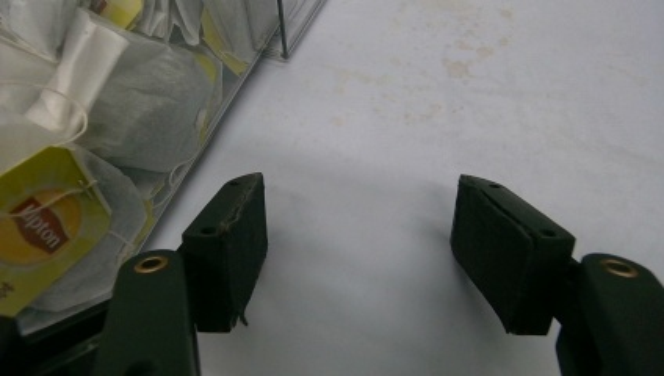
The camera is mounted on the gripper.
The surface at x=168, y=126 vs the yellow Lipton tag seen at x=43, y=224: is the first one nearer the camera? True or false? false
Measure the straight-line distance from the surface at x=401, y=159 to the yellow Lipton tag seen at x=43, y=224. about 10.3cm
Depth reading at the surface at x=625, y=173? about 12.3cm
